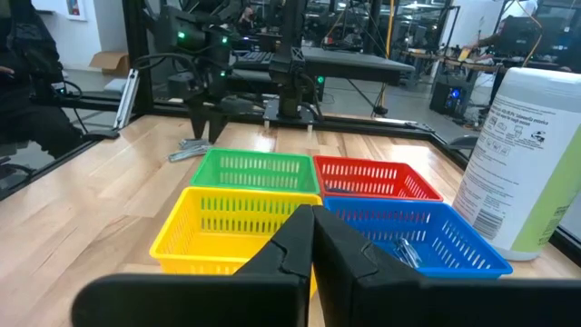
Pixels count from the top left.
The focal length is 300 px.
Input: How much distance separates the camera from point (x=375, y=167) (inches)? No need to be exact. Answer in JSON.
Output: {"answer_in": 18}
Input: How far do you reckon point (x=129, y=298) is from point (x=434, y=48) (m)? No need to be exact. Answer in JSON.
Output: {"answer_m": 5.02}
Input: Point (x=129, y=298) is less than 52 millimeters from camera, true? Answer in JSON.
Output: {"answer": true}
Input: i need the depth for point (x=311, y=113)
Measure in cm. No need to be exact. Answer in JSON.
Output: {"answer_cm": 79}
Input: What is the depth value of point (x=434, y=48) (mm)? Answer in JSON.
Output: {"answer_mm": 4241}
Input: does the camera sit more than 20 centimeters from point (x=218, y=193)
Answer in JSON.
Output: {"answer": true}
